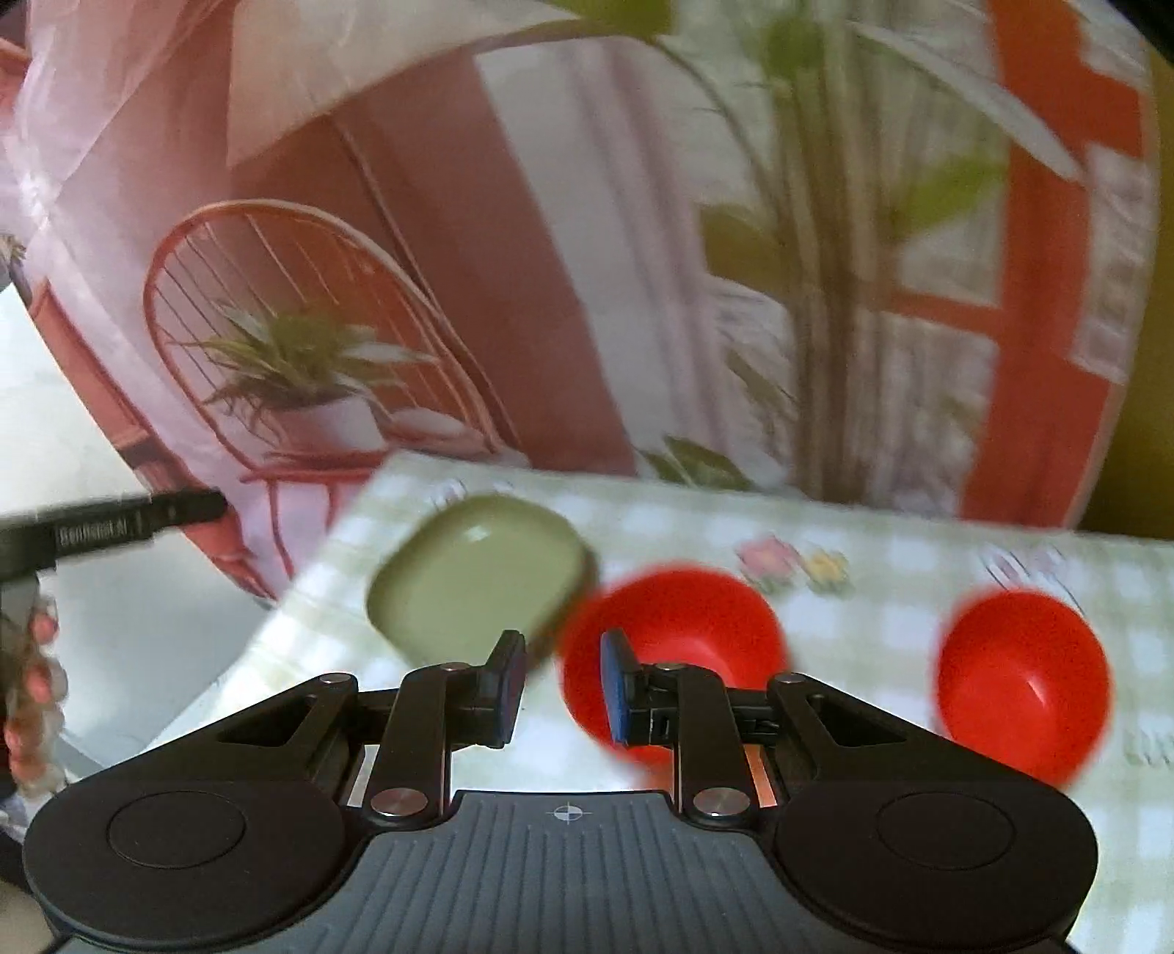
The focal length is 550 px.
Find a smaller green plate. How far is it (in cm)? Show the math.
Location: (491, 564)
Endpoints: (410, 662), (558, 515)
Size in pixels = √((558 - 410)² + (662 - 515)²) = 209 px
Actual size ≈ 14.9 cm
Depth = focal length × actual size / size in pixels = 550 × 14.9 / 209 = 39.2 cm
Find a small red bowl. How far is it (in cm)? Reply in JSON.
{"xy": [679, 614], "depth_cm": 31.6}
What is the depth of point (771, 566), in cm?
35.2
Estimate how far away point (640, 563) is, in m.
0.39
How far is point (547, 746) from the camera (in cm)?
30.4
